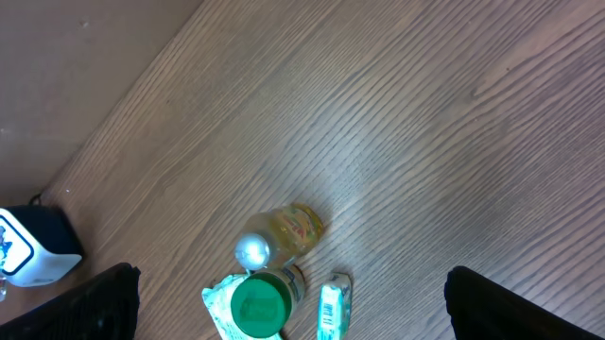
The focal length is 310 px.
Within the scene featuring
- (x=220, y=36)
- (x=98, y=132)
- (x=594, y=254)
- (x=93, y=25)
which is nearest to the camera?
(x=594, y=254)

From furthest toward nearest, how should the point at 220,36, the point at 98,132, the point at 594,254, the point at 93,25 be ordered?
the point at 98,132, the point at 220,36, the point at 93,25, the point at 594,254

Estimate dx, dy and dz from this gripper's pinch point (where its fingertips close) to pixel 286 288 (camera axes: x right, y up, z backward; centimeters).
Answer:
(-1.4, -10.1, -25.3)

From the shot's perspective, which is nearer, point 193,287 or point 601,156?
point 601,156

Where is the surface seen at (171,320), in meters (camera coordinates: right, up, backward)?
(-0.195, -0.231, -0.462)

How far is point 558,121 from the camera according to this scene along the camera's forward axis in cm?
33.5

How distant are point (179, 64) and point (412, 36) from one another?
0.339 meters

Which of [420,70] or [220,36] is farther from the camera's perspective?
[220,36]

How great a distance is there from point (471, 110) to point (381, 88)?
10.8 cm

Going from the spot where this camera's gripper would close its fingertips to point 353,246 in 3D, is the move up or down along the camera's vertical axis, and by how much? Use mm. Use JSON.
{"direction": "down", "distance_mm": 64}

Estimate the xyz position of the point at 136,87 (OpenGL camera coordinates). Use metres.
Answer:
(-0.263, 0.132, -0.492)

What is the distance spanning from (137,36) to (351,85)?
1.022 ft

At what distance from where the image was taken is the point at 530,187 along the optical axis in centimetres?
34.0

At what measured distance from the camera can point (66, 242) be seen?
19.48 inches

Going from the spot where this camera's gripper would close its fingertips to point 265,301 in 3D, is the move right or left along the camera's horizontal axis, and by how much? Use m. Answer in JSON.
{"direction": "left", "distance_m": 0.037}

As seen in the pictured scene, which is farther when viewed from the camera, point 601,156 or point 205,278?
point 205,278

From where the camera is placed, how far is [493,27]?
0.355 metres

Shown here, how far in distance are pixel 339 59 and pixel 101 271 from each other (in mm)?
503

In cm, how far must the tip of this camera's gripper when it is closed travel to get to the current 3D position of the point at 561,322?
6.3

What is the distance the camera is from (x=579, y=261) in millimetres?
326

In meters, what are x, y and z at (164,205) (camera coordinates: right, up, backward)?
(-0.208, -0.057, -0.471)

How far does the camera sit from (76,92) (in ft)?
1.443

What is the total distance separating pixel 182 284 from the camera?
1.504 ft

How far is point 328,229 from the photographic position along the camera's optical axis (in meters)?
0.401

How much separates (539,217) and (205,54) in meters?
0.482

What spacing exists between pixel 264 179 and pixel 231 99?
0.128 metres

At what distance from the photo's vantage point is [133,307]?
93mm
